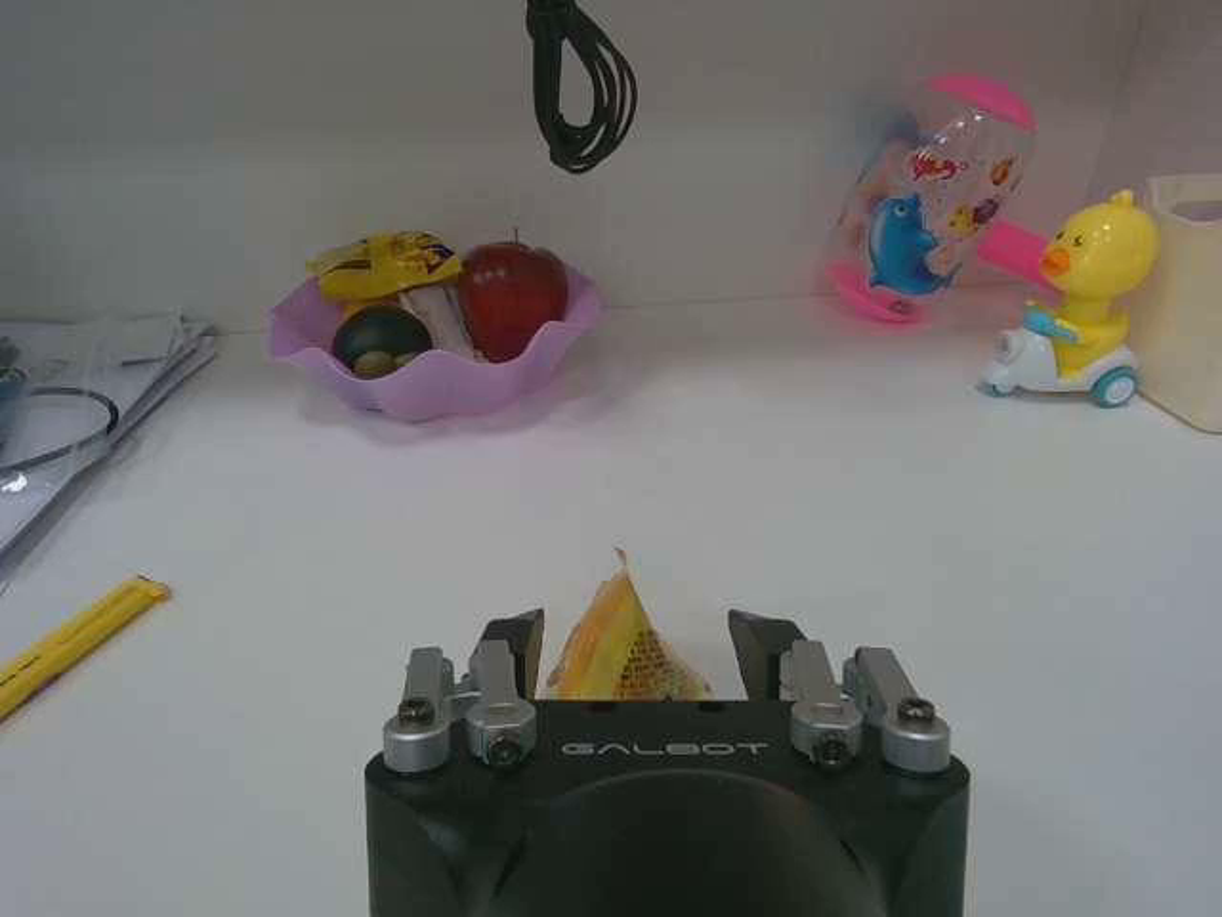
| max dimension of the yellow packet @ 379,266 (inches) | 3 |
